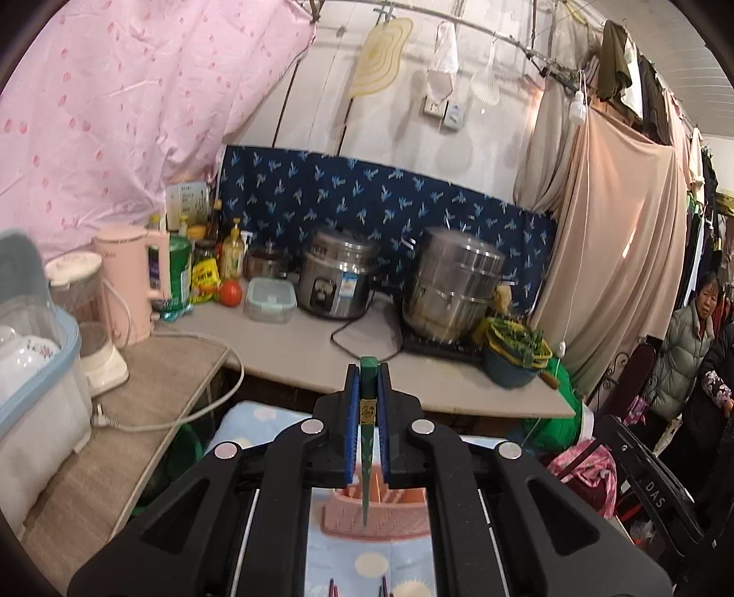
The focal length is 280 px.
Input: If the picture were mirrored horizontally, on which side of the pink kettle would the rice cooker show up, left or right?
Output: left
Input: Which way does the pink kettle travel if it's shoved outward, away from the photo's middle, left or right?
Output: left
